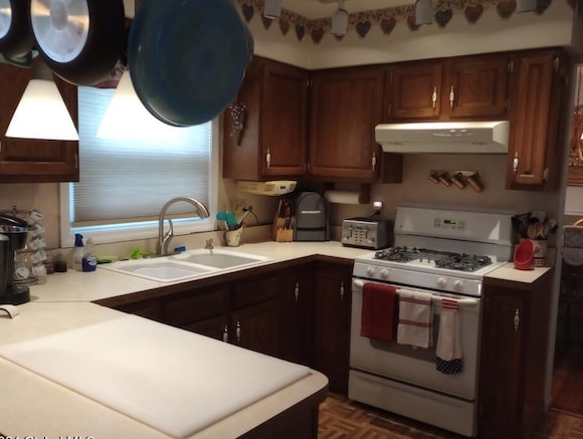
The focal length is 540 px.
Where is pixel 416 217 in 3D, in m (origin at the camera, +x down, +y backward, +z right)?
(-0.01, -3.58, 0.83)

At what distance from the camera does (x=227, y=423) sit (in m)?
1.12

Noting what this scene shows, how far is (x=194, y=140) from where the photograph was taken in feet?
11.5

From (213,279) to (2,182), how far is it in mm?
1039

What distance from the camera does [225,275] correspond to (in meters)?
2.79

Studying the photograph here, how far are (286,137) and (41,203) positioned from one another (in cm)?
167

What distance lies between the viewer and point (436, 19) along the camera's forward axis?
331cm

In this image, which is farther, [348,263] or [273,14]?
[348,263]

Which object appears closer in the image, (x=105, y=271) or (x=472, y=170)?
(x=105, y=271)

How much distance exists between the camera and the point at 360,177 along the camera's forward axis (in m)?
3.65

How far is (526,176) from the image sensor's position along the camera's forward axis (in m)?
3.01

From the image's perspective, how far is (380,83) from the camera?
354cm

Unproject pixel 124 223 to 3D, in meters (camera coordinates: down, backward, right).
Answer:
(0.02, -3.10, -0.96)

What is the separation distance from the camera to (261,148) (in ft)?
11.5

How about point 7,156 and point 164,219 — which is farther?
point 164,219

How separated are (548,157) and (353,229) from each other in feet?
4.23

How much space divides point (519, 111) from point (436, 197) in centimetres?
83

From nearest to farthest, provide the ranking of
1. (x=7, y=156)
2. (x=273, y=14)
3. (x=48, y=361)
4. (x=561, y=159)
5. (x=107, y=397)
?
(x=107, y=397) < (x=48, y=361) < (x=7, y=156) < (x=273, y=14) < (x=561, y=159)

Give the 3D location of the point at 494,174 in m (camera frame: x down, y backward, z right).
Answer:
(-0.29, -3.41, 1.29)

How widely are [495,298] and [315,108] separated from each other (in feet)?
5.96

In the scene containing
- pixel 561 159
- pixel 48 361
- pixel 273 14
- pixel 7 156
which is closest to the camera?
pixel 48 361

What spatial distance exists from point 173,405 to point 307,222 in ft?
9.03

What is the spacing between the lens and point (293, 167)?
12.4ft
